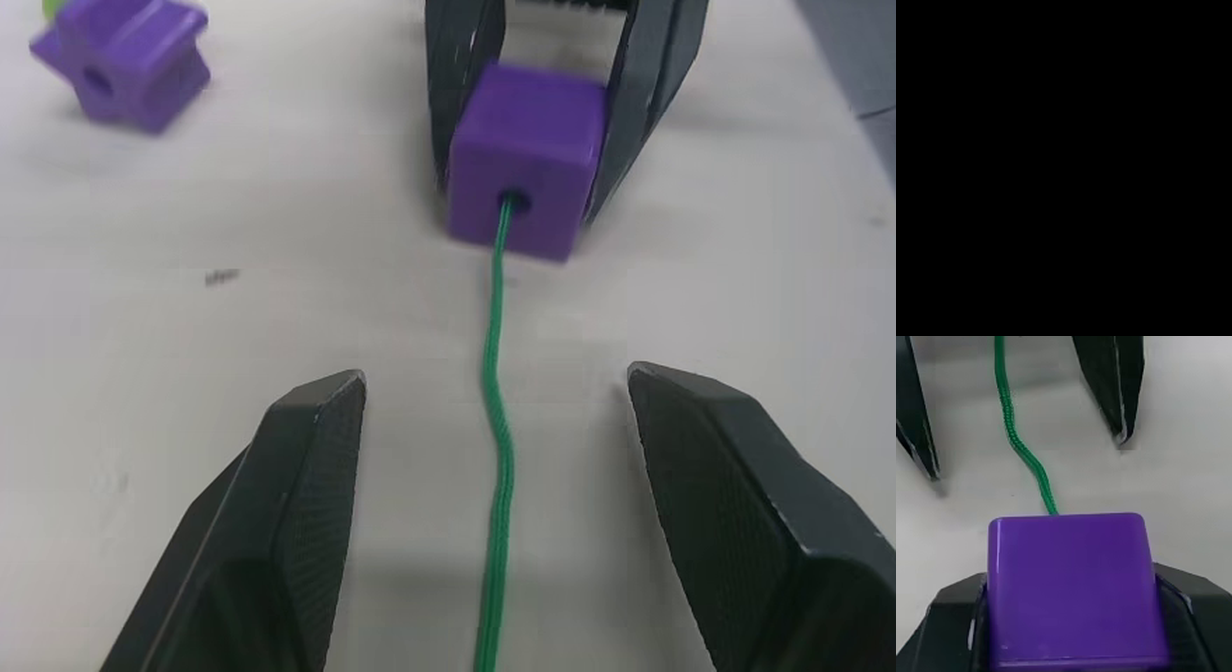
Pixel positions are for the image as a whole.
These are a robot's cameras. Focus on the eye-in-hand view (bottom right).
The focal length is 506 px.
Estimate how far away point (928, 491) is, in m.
0.13
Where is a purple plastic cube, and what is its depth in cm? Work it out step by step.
Pixel: (1078, 598)
Endpoints: (990, 618), (1159, 609)
Span in pixels = √((1159 − 990)² + (618 − 609)²) = 169 px
Physical span ≈ 2.8 cm
Distance = focal length × physical span ÷ span in pixels = 506 × 2.8 ÷ 169 = 8.4 cm
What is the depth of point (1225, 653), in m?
0.07
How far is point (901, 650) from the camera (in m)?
0.07
